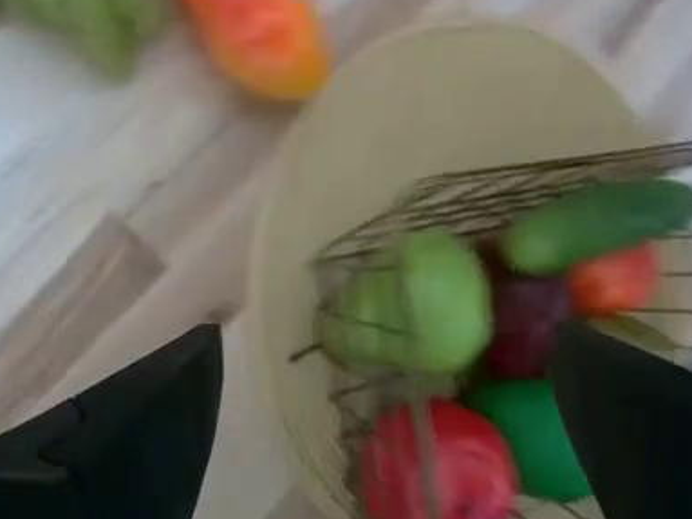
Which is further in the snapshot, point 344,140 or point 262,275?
point 344,140

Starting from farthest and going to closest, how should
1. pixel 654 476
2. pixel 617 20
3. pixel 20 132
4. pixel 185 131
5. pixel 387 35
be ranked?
pixel 617 20
pixel 387 35
pixel 185 131
pixel 20 132
pixel 654 476

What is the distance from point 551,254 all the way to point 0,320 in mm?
265

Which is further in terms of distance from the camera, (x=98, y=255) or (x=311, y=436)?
(x=311, y=436)

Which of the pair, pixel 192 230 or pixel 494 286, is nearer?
pixel 192 230

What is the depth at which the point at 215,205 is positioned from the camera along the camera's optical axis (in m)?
0.307

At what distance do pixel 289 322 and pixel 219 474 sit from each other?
8.7 centimetres

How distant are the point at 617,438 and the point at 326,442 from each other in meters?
0.264

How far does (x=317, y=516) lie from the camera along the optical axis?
0.330m

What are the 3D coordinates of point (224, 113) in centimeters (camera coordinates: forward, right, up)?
(30.9, -6.5, 7.8)

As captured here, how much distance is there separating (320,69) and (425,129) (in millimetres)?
100

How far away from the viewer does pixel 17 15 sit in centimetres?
25.8

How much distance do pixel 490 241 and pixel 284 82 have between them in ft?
0.504

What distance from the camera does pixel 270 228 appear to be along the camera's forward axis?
0.319m

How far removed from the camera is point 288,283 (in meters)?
0.324

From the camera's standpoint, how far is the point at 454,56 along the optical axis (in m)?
0.381

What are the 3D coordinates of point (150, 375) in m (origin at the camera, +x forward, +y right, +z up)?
(0.082, -0.027, -0.016)

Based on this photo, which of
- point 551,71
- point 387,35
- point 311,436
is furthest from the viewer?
point 551,71

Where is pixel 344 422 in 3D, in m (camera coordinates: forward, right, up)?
(0.338, -0.001, -0.093)

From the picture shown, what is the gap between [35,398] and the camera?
265 millimetres

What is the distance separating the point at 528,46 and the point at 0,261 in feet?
1.168

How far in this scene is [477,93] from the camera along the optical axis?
0.389m

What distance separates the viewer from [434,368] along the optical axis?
298 millimetres
